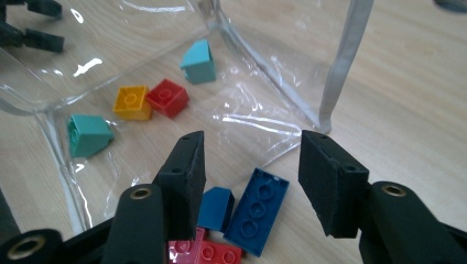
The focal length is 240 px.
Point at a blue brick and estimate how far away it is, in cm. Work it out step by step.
Pixel: (257, 211)
Edges: (239, 246), (275, 176)
Span in the image = √((275 − 239)² + (246 − 176)²) = 79 px
Real span ≈ 6.3 cm
Distance from the camera = focal length × real span ÷ span in the image = 240 × 6.3 ÷ 79 = 19.1 cm
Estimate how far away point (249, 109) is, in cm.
25.2
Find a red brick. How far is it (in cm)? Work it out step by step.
Pixel: (166, 97)
Edges: (151, 89), (185, 107)
Span in the image = √((185 − 151)² + (107 − 89)²) = 38 px
Real span ≈ 4.0 cm
Distance from the camera = focal length × real span ÷ span in the image = 240 × 4.0 ÷ 38 = 25.3 cm
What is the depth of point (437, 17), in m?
0.28
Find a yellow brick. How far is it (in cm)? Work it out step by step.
Pixel: (132, 102)
Edges: (132, 86), (132, 120)
Span in the image = 120 − 86 = 34 px
Real span ≈ 3.6 cm
Distance from the camera = focal length × real span ÷ span in the image = 240 × 3.6 ÷ 34 = 25.4 cm
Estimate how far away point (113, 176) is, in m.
0.23
